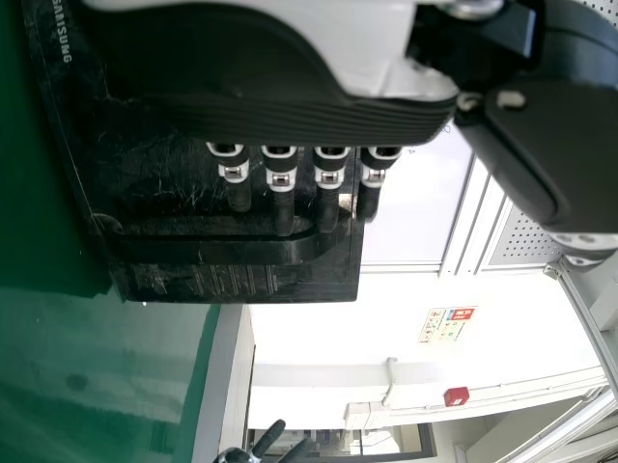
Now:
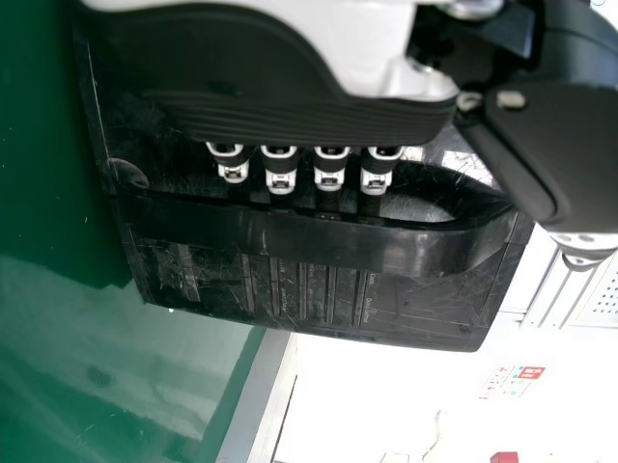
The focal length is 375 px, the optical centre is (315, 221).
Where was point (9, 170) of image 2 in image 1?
[31, 234]
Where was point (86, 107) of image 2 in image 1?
[72, 181]
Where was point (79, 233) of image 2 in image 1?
[77, 263]
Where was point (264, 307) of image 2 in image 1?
[210, 290]
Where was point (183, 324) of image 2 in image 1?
[153, 315]
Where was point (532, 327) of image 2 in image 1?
[450, 275]
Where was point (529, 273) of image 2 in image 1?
[437, 230]
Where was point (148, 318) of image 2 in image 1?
[128, 314]
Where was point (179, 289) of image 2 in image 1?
[151, 288]
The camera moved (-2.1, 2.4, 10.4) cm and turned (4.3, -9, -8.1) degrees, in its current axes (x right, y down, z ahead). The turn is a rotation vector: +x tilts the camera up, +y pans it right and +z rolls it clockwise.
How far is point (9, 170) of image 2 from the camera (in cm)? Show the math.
In image 1: (31, 234)
Lens distortion: too large to triangulate
Estimated depth ≈ 13.2 cm
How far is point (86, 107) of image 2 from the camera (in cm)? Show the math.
In image 1: (72, 181)
Lens distortion: too large to triangulate
Estimated depth ≈ 15.5 cm
